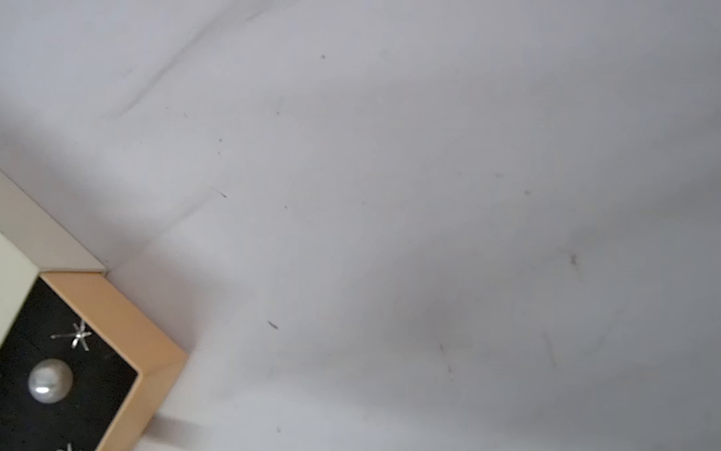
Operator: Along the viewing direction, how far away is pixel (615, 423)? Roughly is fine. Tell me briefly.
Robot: Around 0.14 m.
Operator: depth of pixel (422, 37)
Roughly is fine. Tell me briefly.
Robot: 0.16 m, roughly.
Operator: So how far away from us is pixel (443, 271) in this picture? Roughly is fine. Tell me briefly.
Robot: Its depth is about 0.15 m.
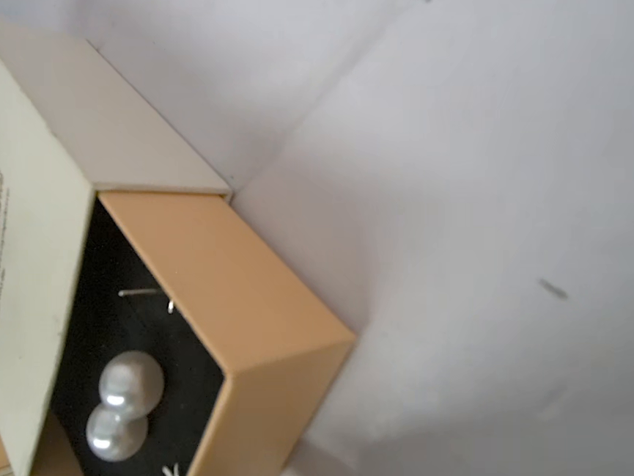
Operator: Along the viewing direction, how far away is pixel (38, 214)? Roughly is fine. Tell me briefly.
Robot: Around 0.11 m.
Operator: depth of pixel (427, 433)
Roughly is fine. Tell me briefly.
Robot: 0.09 m, roughly.
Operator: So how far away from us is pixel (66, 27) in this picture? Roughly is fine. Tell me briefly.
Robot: Its depth is about 0.17 m.
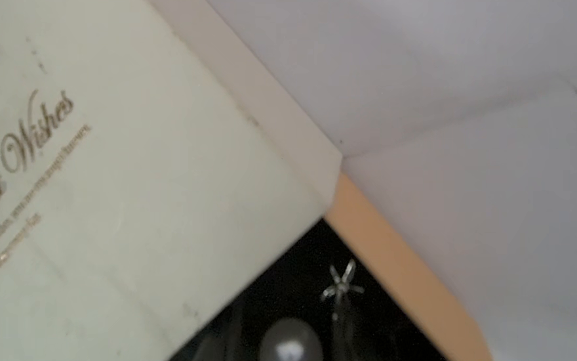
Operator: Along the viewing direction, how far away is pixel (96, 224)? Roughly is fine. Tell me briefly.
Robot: Around 0.09 m.
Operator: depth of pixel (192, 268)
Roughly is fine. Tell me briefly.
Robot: 0.09 m, roughly.
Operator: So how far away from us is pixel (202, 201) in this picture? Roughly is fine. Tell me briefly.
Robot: Its depth is about 0.08 m.
